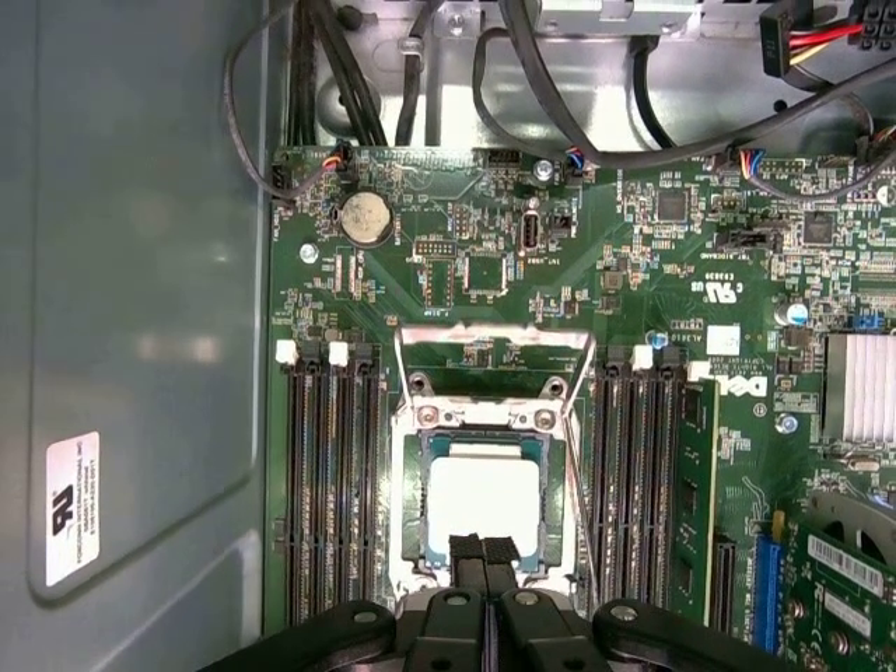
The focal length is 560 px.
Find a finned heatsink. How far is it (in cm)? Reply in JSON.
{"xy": [860, 398], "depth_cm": 21.0}
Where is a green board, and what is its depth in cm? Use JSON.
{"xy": [630, 265], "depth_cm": 22.2}
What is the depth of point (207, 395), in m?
0.184
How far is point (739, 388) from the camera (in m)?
0.221
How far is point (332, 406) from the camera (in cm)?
22.5
